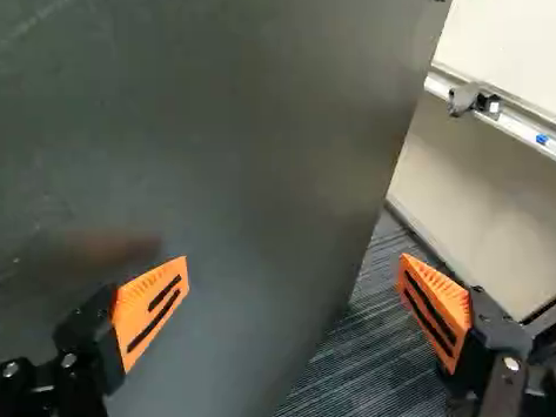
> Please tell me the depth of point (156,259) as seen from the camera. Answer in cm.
approx. 19.1 cm
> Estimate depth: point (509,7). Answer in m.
approx. 0.645 m
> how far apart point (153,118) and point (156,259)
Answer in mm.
approx. 96 mm
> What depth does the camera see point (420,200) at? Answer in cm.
approx. 122.1 cm
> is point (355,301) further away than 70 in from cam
nope
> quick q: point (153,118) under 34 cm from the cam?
yep
